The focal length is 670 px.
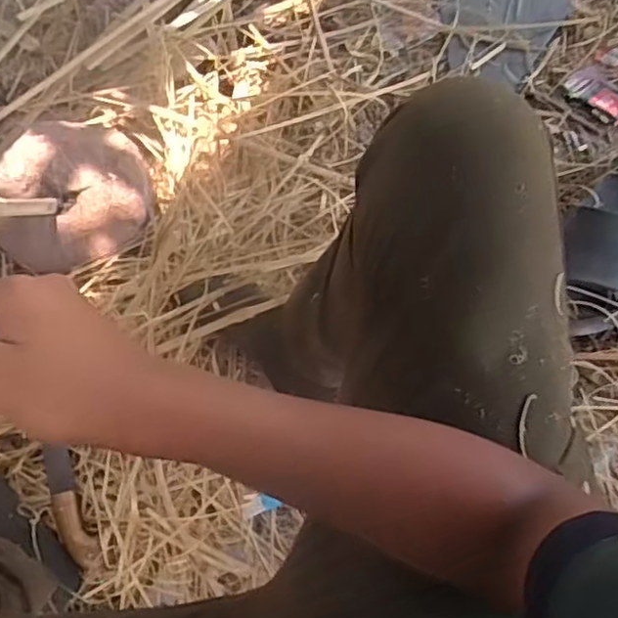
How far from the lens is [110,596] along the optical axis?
2.463 feet

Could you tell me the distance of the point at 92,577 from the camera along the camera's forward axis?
759mm

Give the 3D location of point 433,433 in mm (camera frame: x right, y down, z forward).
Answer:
(65, 65, 354)

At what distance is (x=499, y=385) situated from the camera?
0.422m

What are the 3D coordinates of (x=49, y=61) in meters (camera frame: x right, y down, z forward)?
(-0.404, -0.386, 1.023)

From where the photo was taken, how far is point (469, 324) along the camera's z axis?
427 mm

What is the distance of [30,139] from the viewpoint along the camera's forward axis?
86.5 centimetres

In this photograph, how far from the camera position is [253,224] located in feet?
3.029

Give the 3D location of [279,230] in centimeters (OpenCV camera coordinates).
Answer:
(-4.1, -10.9, 92.4)

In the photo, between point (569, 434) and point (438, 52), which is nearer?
point (569, 434)

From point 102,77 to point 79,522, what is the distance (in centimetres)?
63.8

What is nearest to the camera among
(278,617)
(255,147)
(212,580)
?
(278,617)

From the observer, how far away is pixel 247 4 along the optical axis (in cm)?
104.7

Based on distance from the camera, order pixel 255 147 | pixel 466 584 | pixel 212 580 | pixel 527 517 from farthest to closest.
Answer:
1. pixel 255 147
2. pixel 212 580
3. pixel 466 584
4. pixel 527 517

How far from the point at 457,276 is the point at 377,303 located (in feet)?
0.199

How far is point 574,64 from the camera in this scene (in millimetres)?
970

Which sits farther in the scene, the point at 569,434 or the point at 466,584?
the point at 569,434

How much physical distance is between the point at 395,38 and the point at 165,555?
0.802 m

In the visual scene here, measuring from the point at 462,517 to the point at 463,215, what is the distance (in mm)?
186

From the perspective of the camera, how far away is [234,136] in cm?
97.1

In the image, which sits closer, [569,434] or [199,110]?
[569,434]

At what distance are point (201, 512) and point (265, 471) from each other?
0.458 meters

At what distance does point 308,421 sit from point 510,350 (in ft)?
0.491
